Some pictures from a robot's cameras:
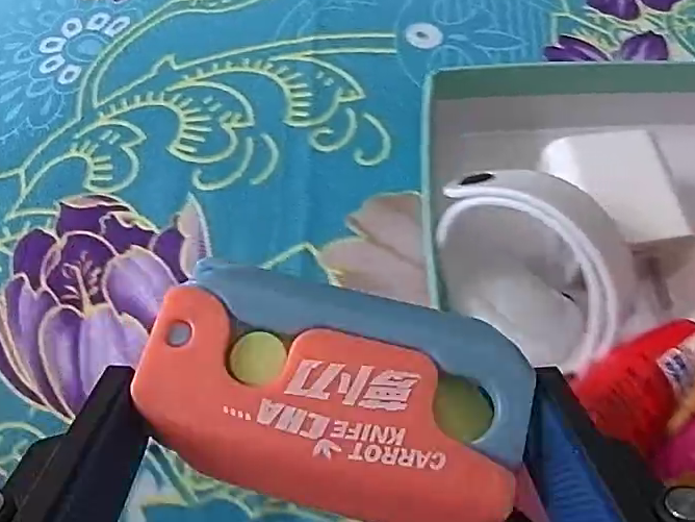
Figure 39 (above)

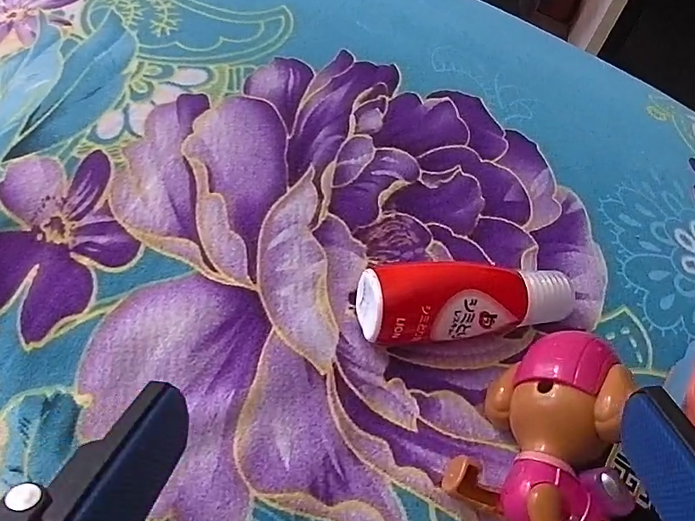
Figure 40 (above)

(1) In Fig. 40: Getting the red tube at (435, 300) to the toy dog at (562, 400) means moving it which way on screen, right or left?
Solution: right
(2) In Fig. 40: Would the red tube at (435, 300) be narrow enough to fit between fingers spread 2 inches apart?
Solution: Yes.
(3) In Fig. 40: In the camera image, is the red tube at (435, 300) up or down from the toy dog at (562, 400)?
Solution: up
